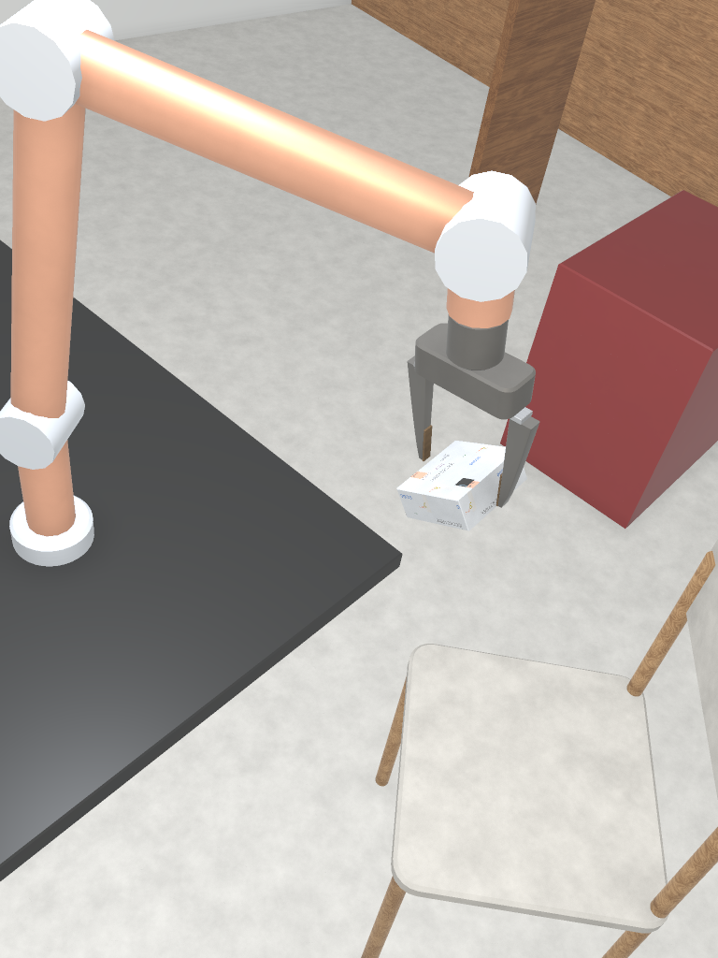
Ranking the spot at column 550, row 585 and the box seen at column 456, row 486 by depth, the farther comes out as the spot at column 550, row 585.
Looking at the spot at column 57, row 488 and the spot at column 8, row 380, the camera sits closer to the spot at column 57, row 488.
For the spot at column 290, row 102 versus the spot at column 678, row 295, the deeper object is the spot at column 290, row 102.
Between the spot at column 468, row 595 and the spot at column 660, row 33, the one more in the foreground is the spot at column 468, row 595.
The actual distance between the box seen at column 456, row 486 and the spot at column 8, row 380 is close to 0.7 metres.
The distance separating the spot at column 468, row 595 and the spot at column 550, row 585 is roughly 0.2 metres.
